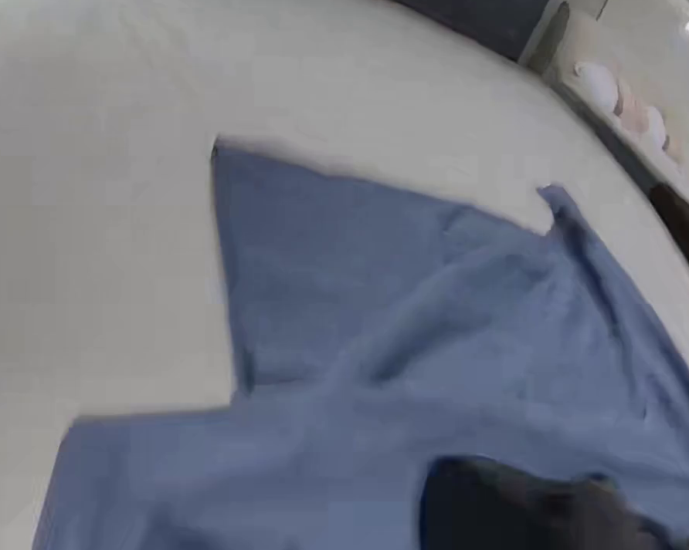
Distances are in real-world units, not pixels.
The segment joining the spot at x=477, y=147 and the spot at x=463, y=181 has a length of 137 mm.
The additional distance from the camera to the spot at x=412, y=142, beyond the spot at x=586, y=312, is 128 mm.
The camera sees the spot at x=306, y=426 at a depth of 203 mm.
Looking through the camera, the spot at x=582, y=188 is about 721 mm away.
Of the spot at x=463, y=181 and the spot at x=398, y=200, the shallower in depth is the spot at x=398, y=200.
